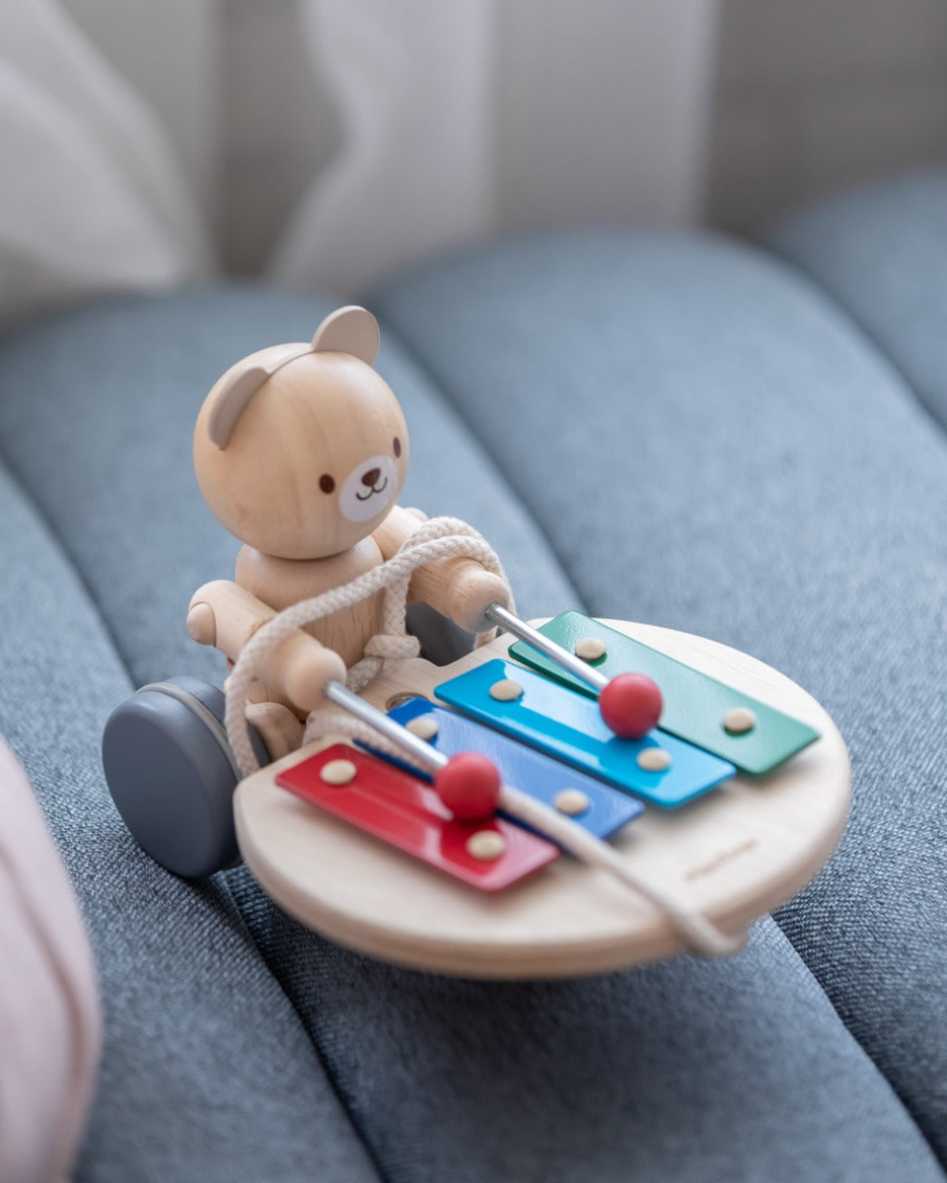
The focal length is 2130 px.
Estimate how far from the lens the round wooden base is.
[A] 35.6 cm
[B] 23.1 cm
[C] 54.9 cm
[C] 54.9 cm

